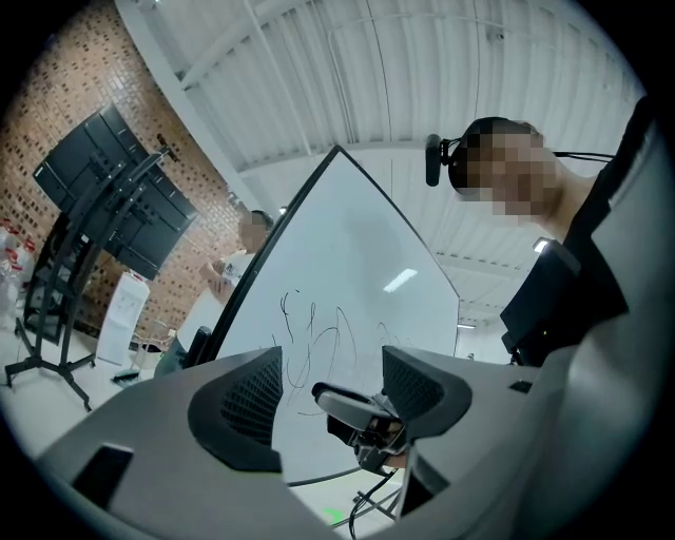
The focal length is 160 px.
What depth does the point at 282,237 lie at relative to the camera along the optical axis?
27.9 centimetres

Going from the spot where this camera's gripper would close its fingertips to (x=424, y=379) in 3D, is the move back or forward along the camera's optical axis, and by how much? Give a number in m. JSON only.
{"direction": "back", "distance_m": 0.054}

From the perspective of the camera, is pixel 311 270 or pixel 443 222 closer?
pixel 311 270

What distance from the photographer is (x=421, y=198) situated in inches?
66.72

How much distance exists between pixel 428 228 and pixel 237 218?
111.49 inches

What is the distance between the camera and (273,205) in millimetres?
2592

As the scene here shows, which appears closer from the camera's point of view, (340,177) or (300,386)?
(300,386)

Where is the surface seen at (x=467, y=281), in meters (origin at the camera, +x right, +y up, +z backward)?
(2.664, -0.267, -2.689)

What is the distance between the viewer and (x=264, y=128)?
1.42 metres

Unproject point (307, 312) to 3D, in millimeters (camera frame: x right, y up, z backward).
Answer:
(-54, -83, -287)

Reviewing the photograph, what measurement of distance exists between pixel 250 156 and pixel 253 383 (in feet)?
8.95

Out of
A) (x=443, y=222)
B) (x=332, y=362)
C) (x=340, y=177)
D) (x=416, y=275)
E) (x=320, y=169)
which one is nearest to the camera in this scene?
(x=332, y=362)

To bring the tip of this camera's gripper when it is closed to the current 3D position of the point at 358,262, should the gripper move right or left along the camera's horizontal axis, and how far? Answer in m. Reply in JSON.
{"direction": "right", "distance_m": 0.045}

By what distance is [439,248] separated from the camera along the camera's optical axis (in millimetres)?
2303

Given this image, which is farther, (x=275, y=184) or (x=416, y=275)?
(x=275, y=184)

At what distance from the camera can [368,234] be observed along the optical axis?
1.420 ft

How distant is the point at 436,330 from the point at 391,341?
381 millimetres

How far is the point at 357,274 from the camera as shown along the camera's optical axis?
379mm

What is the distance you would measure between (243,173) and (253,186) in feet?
0.96

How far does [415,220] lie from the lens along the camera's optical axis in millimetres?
2034

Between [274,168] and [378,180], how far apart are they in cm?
130.8

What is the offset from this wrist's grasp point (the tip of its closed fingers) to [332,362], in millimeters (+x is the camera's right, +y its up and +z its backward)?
(-16, -141, -189)

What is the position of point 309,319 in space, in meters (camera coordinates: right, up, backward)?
(-0.050, -0.096, -0.287)

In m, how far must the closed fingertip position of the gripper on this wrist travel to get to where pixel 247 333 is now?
0.19

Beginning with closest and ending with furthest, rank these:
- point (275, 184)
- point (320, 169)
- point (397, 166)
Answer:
point (320, 169)
point (397, 166)
point (275, 184)

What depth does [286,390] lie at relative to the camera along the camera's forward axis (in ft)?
0.77

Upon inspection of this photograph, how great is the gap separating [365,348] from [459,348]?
610.9cm
